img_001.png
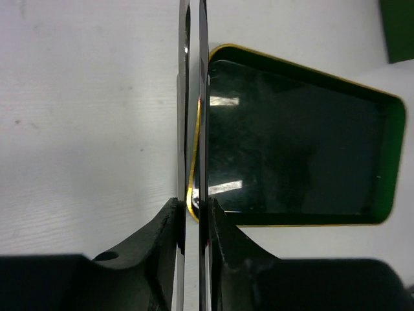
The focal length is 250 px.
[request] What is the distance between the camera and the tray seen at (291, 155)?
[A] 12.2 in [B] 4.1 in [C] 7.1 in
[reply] A
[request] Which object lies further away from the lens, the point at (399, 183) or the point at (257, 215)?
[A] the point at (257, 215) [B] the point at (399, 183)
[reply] B
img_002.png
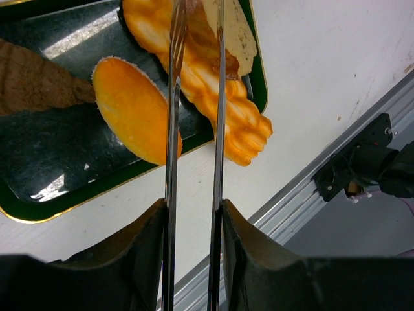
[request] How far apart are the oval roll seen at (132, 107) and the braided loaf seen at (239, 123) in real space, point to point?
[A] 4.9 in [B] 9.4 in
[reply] A
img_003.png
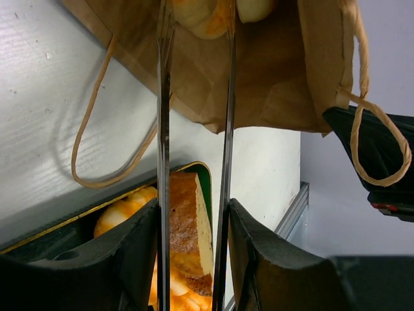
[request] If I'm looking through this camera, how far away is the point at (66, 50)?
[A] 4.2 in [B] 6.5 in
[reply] B
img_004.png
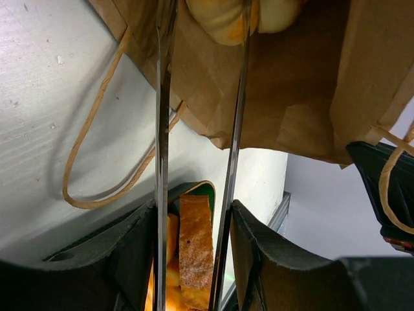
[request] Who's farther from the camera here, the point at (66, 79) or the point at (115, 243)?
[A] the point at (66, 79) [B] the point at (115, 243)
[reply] A
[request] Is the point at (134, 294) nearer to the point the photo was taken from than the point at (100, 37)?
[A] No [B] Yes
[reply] B
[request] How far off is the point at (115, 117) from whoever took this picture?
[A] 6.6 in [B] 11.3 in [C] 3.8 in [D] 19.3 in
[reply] A
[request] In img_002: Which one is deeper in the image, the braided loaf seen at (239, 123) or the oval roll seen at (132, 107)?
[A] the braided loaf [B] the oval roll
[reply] A
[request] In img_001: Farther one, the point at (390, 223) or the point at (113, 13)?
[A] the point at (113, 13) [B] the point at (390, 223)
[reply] B
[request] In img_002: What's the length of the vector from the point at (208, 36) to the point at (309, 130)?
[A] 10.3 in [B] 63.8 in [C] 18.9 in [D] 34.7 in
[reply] A
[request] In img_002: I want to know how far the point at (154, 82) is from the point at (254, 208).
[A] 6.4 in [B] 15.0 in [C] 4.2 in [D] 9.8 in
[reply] D
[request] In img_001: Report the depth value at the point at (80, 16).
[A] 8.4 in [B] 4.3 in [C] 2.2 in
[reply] A
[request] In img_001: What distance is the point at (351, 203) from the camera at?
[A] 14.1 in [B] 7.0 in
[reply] A
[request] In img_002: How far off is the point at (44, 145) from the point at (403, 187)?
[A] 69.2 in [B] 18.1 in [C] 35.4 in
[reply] B
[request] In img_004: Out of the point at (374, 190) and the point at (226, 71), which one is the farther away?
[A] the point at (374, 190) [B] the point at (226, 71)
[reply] B
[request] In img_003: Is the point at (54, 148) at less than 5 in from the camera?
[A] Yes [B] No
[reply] B
